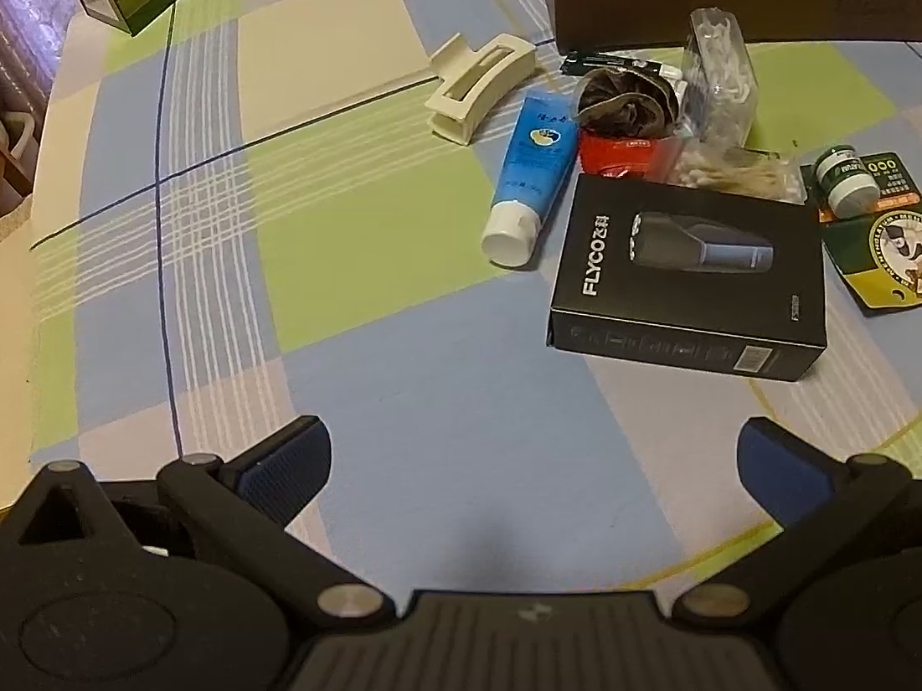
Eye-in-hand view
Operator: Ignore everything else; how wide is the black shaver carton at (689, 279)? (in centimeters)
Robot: ~8.8 centimeters
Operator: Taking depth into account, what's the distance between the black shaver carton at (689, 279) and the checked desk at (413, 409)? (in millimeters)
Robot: ~145 millimeters
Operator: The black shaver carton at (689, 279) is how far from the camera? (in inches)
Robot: ~10.9 inches
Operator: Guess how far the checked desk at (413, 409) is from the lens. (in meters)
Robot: ~0.297 meters
